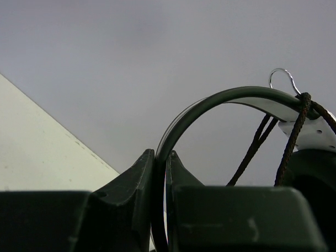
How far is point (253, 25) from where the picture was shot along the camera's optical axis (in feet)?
1.729

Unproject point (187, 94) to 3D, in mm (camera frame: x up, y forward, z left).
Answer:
(94, 648, -59)

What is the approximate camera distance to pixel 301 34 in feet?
1.716

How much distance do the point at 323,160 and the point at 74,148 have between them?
744 mm

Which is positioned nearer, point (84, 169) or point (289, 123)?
point (289, 123)

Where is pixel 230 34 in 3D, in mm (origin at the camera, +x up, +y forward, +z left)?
(232, 547, -159)

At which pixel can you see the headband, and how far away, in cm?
(233, 97), 13.8 cm

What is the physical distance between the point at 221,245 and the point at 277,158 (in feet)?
2.646

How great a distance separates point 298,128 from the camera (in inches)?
5.67

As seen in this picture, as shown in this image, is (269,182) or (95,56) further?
(269,182)

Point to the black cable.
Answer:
[295,128]

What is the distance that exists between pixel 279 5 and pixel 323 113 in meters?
0.473

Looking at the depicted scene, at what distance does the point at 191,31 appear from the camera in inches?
21.85

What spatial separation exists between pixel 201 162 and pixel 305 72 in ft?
1.406

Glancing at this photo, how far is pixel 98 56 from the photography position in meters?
0.614

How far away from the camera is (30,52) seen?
626 millimetres

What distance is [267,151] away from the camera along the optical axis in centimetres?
72.6

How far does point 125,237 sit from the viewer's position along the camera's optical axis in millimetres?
60

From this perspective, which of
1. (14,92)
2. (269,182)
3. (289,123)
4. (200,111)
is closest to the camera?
(200,111)
